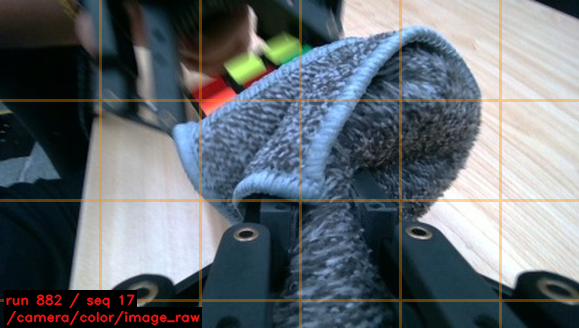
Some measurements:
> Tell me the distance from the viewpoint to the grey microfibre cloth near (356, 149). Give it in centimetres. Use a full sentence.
The estimated depth of the grey microfibre cloth near (356, 149) from the camera is 9.3 cm.
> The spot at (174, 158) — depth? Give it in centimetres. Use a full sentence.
As far as I can tell, the spot at (174, 158) is 23.8 cm from the camera.
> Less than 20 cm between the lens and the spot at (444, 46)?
Yes
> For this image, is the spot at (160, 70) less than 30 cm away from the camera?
Yes
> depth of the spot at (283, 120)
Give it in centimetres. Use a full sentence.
The distance from the camera to the spot at (283, 120) comes out to 9.2 cm.
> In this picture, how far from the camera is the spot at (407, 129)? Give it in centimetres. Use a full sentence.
From the lens, the spot at (407, 129) is about 9.5 cm away.
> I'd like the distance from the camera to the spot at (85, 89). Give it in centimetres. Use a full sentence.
From where the picture was taken, the spot at (85, 89) is about 25.7 cm away.
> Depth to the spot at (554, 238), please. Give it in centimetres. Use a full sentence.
Along the camera's viewing axis, the spot at (554, 238) is 18.8 cm out.
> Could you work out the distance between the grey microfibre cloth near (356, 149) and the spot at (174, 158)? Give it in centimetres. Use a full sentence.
The grey microfibre cloth near (356, 149) and the spot at (174, 158) sit about 18.4 cm from each other.
